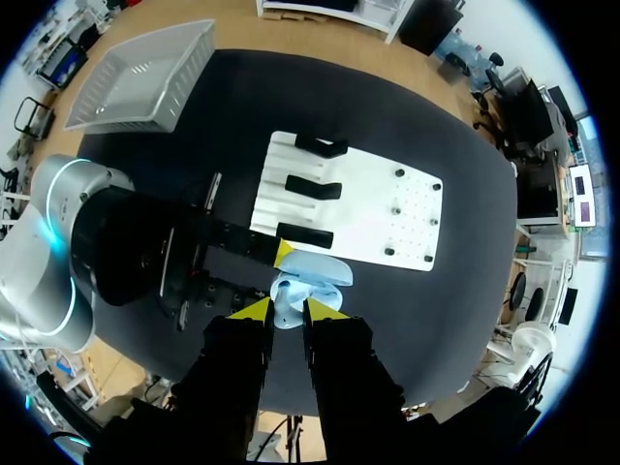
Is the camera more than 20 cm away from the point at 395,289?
Yep

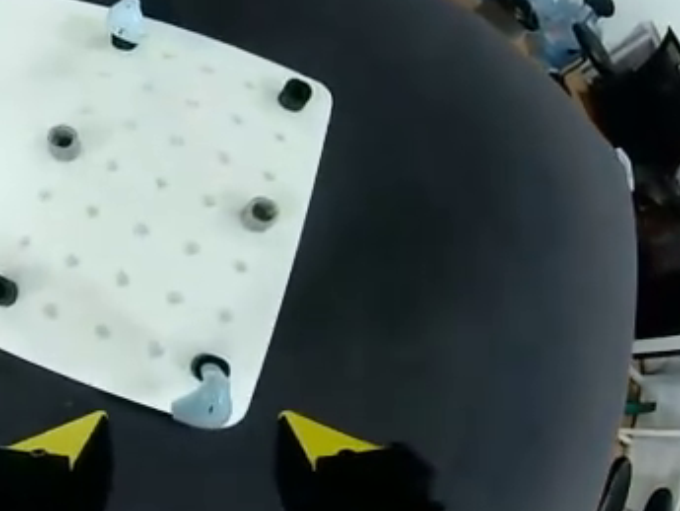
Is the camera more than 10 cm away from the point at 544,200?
Yep

